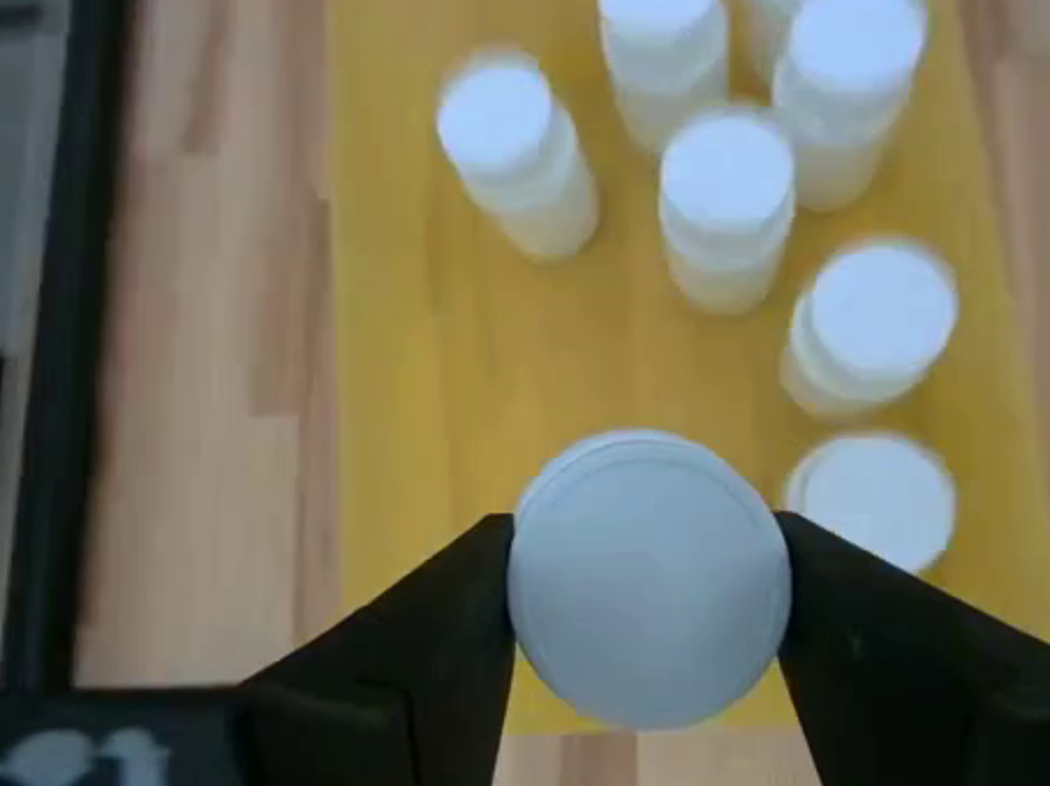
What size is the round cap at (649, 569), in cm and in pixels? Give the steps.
True span ≈ 3.6 cm
Edge pixels: (649, 433), (649, 727)
Span in the image = 727 − 433 = 294 px
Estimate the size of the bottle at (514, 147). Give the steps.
True span ≈ 7.5 cm
Edge pixels: (467, 63), (573, 250)
Span in the image = √((573 − 467)² + (250 − 63)²) = 215 px
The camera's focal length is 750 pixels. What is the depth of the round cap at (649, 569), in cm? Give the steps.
Depth = focal length × true span ÷ span in the image = 750 × 3.6 ÷ 294 = 9.2 cm
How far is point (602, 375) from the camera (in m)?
0.275
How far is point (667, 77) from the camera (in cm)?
22.8
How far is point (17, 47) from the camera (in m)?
1.327
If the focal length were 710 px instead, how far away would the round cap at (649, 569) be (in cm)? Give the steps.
Depth = focal length × true span ÷ span in the image = 710 × 3.6 ÷ 294 = 8.7 cm
